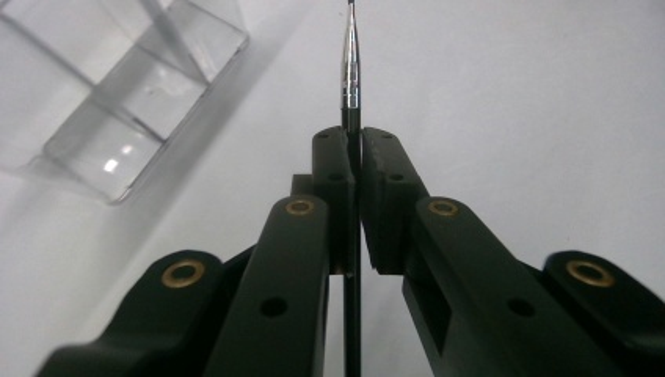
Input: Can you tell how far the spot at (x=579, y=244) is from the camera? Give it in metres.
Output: That's 0.178 metres.
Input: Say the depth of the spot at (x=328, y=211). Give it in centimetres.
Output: Estimated at 8.0 centimetres.
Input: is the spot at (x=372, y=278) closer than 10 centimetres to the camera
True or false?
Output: false
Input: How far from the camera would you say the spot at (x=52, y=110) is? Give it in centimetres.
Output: Estimated at 19.4 centimetres.
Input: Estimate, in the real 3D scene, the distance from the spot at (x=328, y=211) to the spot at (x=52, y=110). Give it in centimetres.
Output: Somewhere around 20.3 centimetres.
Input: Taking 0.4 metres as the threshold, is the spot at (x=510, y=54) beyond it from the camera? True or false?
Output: false
